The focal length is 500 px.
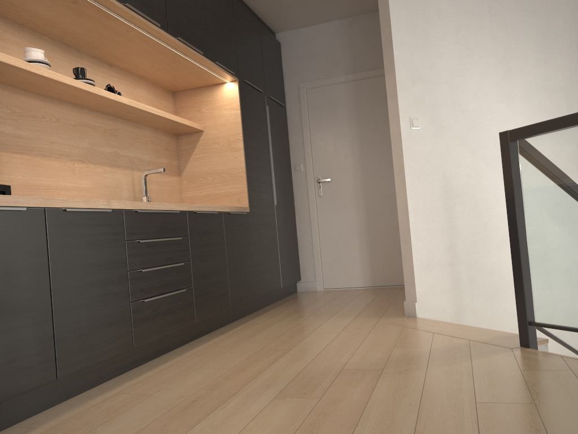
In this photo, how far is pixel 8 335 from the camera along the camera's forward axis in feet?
5.92

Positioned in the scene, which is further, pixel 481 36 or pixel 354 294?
pixel 354 294

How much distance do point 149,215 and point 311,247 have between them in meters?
2.63

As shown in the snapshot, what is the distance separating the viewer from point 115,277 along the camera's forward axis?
2.39 m

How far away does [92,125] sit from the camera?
3.22 metres

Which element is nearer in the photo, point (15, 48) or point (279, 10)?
point (15, 48)

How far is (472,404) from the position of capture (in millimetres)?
1664

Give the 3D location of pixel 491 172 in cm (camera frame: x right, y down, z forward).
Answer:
(147, -32, 362)

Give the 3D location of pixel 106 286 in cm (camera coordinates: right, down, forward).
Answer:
(-85, 32, 233)

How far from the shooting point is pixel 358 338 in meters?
2.79

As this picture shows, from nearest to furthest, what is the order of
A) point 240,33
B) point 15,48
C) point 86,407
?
point 86,407, point 15,48, point 240,33

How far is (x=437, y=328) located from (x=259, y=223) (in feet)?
6.01

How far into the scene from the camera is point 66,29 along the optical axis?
9.31 feet

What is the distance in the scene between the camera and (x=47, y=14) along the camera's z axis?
104 inches

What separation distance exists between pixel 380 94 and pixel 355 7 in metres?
0.85

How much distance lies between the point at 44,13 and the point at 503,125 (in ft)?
10.1

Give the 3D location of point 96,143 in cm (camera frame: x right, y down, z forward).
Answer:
(-125, -48, 325)

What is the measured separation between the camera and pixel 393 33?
329 centimetres

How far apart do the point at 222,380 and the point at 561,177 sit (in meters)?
1.69

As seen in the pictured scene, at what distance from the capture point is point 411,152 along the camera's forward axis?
330cm

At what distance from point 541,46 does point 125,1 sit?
10.3 ft

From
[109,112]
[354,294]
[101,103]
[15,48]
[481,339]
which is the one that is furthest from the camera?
[354,294]
